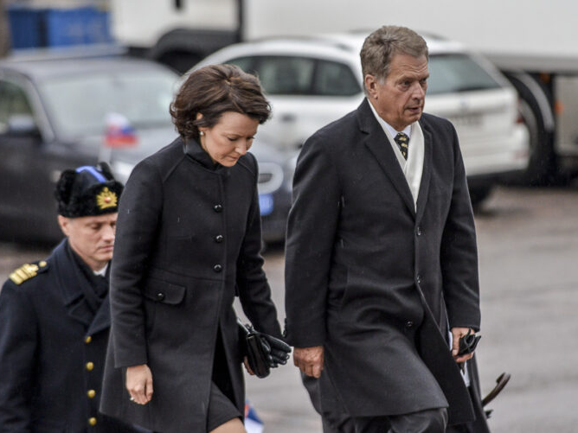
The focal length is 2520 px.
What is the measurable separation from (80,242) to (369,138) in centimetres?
98

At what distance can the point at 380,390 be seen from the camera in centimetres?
796

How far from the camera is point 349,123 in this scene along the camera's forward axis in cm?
814

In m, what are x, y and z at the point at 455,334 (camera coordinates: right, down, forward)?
(0.55, 0.39, 8.29)

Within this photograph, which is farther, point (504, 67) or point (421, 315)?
point (504, 67)

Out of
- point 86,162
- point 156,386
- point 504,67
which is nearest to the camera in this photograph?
point 156,386

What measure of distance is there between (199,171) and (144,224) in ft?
0.99

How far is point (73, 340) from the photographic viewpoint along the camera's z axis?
770 centimetres

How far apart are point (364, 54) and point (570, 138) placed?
1981cm

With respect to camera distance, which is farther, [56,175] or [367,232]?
[56,175]

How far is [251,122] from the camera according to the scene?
24.4 ft

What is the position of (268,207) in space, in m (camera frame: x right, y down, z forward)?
(-0.17, -0.07, 21.28)

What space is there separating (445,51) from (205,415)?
1782 centimetres

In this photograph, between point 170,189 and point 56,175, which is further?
point 56,175

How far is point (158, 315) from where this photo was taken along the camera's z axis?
7521mm

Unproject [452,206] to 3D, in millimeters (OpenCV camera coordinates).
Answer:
(545, -35, 8365)

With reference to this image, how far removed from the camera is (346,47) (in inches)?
980

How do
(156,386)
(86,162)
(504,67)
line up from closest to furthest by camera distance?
(156,386) → (86,162) → (504,67)

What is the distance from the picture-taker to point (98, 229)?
7960 mm

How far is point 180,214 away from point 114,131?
1343 cm

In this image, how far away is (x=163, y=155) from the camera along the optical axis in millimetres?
7576

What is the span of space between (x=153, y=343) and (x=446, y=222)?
1335 mm

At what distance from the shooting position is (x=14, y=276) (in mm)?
7715
